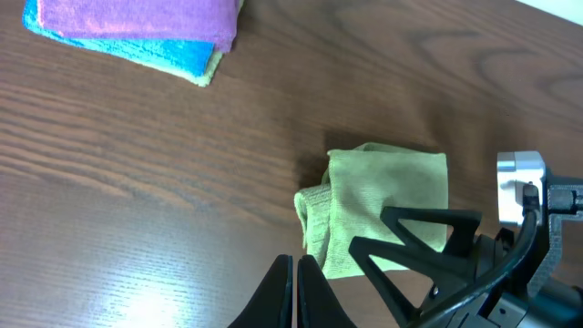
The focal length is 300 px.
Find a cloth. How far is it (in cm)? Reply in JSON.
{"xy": [180, 19], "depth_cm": 22.6}
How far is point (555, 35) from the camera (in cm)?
40.4
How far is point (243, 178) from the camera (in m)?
0.303
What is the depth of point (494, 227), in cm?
35.9
